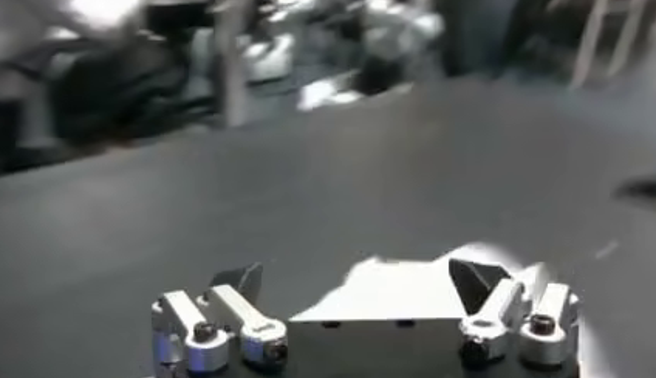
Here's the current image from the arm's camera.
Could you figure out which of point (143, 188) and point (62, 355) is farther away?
point (143, 188)
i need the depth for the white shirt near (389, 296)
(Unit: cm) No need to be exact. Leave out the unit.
39
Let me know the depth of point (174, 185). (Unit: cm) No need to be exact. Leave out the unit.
53
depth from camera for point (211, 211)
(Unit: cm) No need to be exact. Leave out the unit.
49
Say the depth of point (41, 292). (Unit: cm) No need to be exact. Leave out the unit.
42
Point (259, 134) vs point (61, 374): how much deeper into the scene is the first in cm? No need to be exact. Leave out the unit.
25
